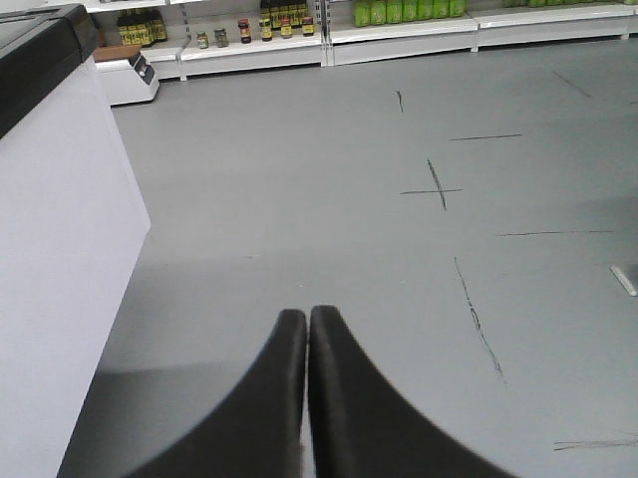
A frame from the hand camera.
Q: how far is it pixel [188, 202] to pixel [98, 458]
Give it in m. No need to be exact. Number only.
A: 0.9
Q: Pixel [57, 449] and pixel [98, 458]: which of them is farther from the lens?
A: pixel [98, 458]
Q: Depth comparison between pixel [88, 55] and pixel [425, 295]: which is farther?
A: pixel [425, 295]
Q: Estimate how far from the lens pixel [188, 202] is. Give it in m. No need to be exact. Number only.
A: 1.8
Q: For this image, is pixel [566, 250] less than 0.7 meters away from the camera? Reply YES or NO.
A: NO
